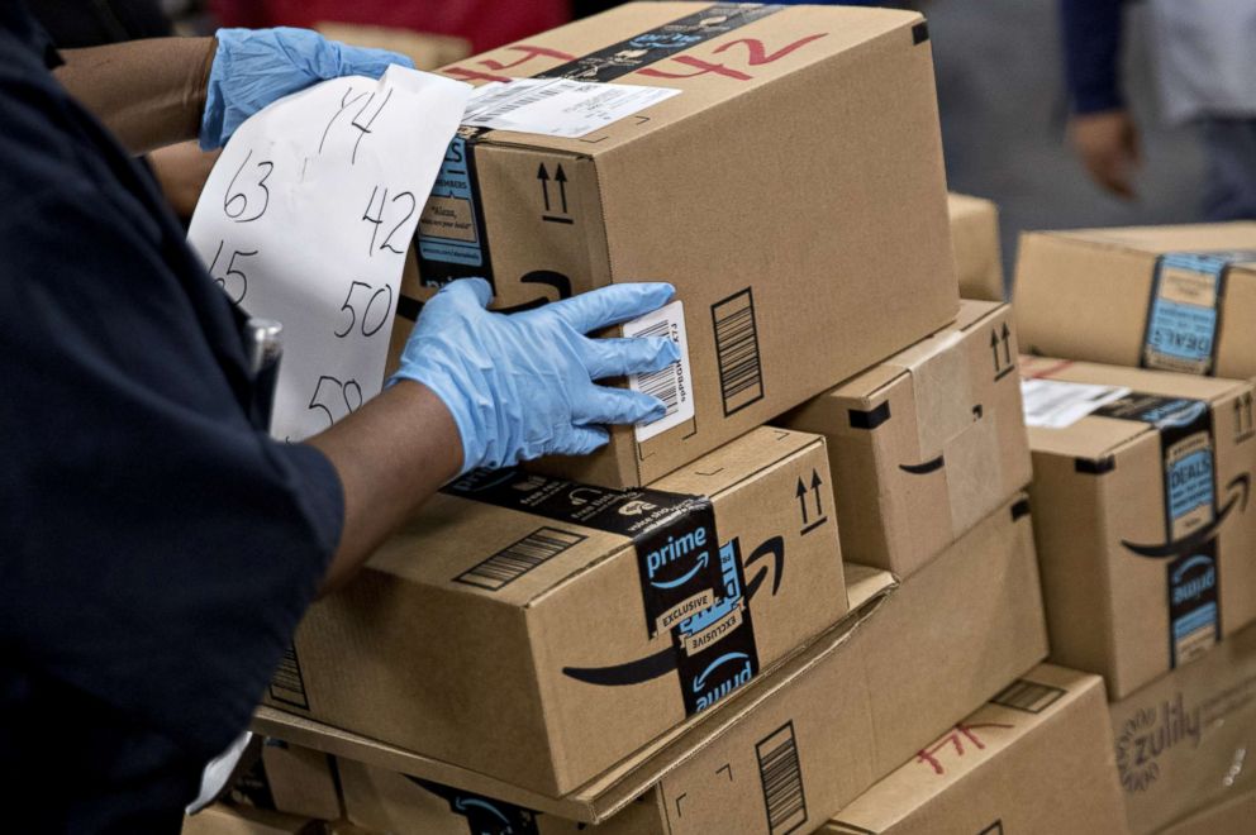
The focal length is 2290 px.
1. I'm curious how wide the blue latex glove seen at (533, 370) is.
0.3 feet
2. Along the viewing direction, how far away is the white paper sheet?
4.8 feet
